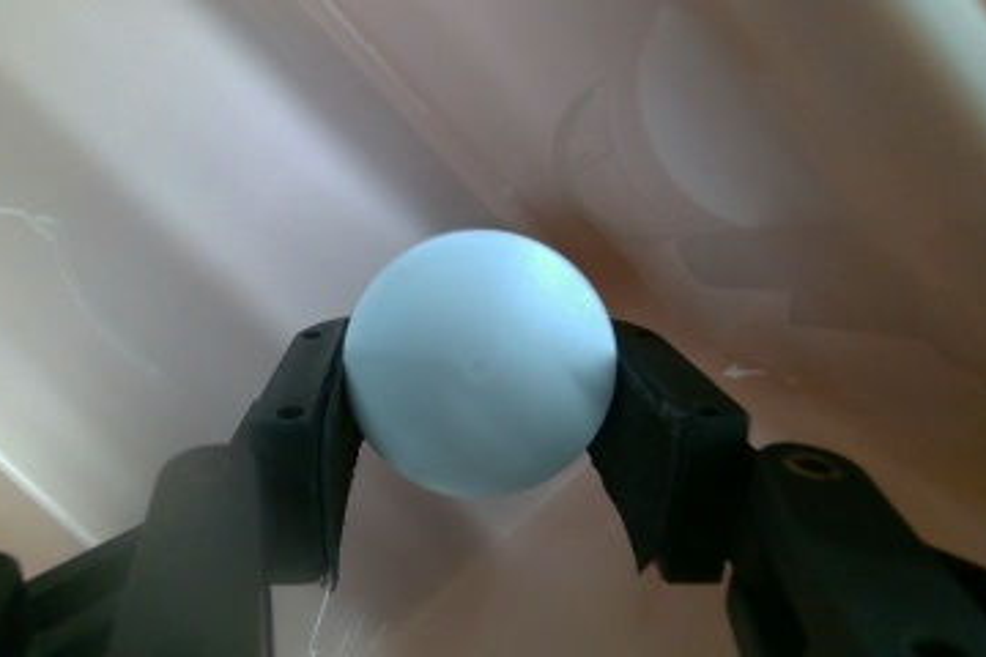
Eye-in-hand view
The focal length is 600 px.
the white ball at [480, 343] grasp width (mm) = 39
